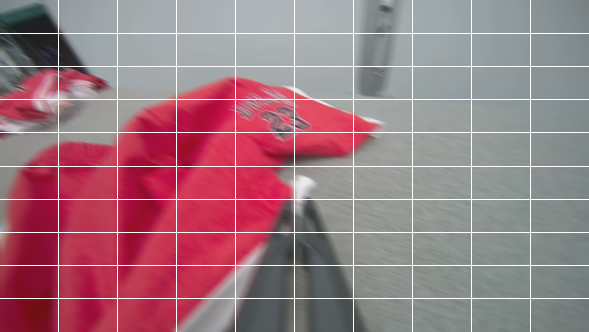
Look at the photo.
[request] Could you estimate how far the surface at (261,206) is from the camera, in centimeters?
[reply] 13.1 cm, roughly.
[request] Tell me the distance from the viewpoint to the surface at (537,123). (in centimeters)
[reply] Around 23.9 cm.
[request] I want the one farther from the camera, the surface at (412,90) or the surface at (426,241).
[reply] The surface at (412,90) lies farther out.
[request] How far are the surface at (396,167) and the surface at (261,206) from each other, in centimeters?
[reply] Looks like 12.5 cm.
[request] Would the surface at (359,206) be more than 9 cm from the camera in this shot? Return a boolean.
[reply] true
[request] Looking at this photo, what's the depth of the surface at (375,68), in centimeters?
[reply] Maybe 53.5 cm.
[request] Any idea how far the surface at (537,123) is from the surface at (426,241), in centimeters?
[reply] About 22.9 cm.
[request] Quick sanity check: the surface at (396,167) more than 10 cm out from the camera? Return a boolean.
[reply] true
